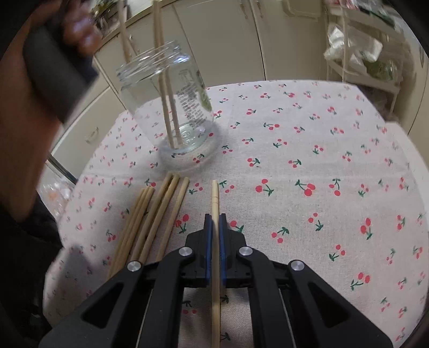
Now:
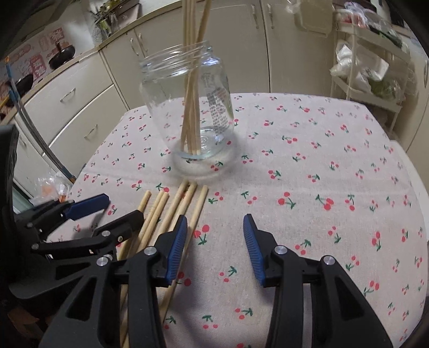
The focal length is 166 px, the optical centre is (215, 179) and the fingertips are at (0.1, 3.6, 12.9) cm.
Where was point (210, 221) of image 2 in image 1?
[190, 211]
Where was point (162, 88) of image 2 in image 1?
[140, 90]
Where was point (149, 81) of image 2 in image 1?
[126, 87]
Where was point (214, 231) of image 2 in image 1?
[193, 220]
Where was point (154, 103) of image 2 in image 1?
[136, 106]
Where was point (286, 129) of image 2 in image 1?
[269, 116]
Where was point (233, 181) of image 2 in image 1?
[213, 171]
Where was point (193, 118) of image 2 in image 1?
[170, 115]
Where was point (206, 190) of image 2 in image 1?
[187, 182]
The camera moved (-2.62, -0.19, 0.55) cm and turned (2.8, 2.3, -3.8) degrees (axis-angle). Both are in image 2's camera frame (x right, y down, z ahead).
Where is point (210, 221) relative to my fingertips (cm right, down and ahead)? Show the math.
Match in image 1: (190, 211)
Lens distortion: small
Without the rotation = (190, 211) rotated by (-2.8, -2.3, 3.8) degrees = (180, 218)
Disparity in x = 180 − 210 = -30 px
Pixels from centre = 180 − 215 = -35 px
Depth = (focal length × move right − pixels from centre × move ahead) / disparity = (166 × (-2.62) − (-35) × 0.55) / (-30) = (-434.92 − (-19.25)) / (-30) = -415.67 / (-30) = 13.9 cm
Right of the camera = (x − centre x) × depth / focal length = (210 − 215) × 13.9 / 166 = -0.4 cm
Down from the camera = (y − centre y) × depth / focal length = (221 − 179) × 13.9 / 166 = 3.5 cm
Offset = (right, down, depth) − fingertips = (-0.4, 3.5, 13.9) − (0.1, 3.6, 12.9) = (-0.5, -0.1, 1.0) cm
Between the fingers? maybe
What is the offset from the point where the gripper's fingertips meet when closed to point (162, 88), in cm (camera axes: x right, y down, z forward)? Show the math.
Match in image 1: (140, 90)
Lens distortion: too large to triangulate
Depth by eye ≈ 11.5 cm
Right of the camera ≈ -4.3 cm
Down from the camera ≈ -7.5 cm
Offset = (right, down, depth) − fingertips = (-4.3, -7.5, 11.5) − (0.1, 3.6, 12.9) = (-4.4, -11.1, -1.4) cm
Between the fingers? no
